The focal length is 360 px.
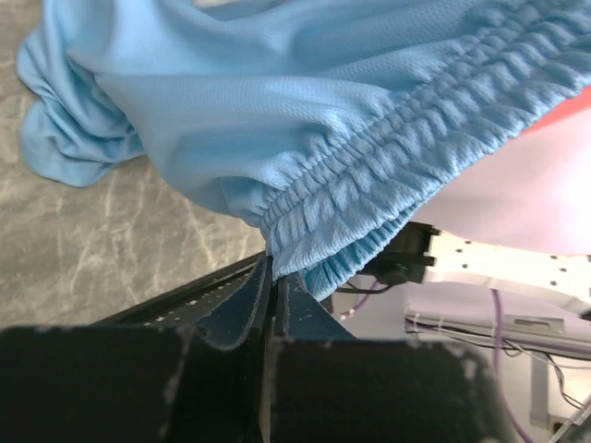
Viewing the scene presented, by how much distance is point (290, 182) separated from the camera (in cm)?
13.3

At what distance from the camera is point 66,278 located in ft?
0.893

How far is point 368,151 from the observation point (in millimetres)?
125

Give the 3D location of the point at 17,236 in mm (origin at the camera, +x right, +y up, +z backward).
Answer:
(-192, -9, -248)

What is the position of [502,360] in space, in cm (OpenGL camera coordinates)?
(43.2, -28.3, -74.1)

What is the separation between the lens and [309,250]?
0.396ft

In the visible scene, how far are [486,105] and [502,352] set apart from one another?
31.16 inches

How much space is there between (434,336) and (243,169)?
797 millimetres

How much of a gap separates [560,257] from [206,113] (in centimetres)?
48.4

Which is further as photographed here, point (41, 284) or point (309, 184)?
point (41, 284)

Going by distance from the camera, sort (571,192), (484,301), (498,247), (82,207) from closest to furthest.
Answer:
(82,207) → (498,247) → (571,192) → (484,301)

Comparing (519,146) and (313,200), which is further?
(519,146)

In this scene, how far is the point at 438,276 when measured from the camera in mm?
487

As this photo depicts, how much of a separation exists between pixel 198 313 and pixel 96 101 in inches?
8.46

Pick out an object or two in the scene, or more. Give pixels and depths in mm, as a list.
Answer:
- gathered waistband (369, 175): 122 mm

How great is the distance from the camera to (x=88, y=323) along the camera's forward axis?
284mm

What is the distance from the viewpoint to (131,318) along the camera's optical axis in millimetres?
311

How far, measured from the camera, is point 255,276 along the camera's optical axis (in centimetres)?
11.9
